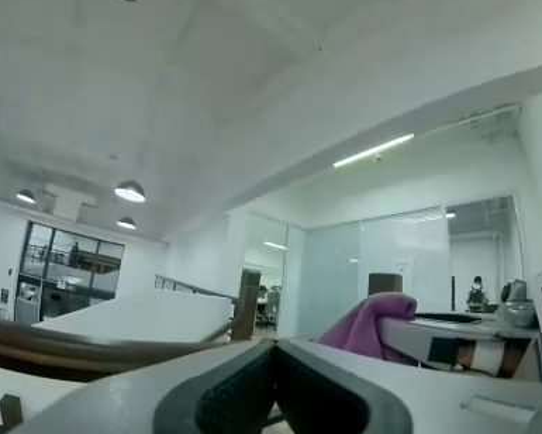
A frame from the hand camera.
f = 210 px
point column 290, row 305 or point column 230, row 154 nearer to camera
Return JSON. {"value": "point column 230, row 154"}
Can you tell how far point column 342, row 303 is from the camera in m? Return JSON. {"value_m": 2.98}
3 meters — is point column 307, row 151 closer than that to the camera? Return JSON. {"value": true}
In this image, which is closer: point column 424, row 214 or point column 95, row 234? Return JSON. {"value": "point column 424, row 214"}
